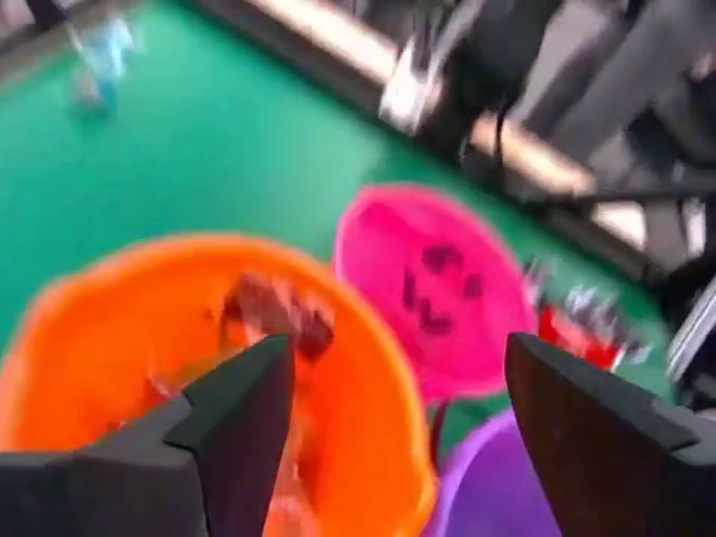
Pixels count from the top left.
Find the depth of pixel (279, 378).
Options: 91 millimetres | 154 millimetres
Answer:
91 millimetres
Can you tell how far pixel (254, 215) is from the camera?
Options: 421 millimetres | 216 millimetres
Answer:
421 millimetres
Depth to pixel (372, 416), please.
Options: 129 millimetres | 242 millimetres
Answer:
242 millimetres
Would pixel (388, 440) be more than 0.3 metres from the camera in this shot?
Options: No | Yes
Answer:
No
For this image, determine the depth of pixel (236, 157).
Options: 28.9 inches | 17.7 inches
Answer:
17.7 inches
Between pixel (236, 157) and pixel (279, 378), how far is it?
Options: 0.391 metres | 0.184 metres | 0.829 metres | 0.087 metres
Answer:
0.391 metres
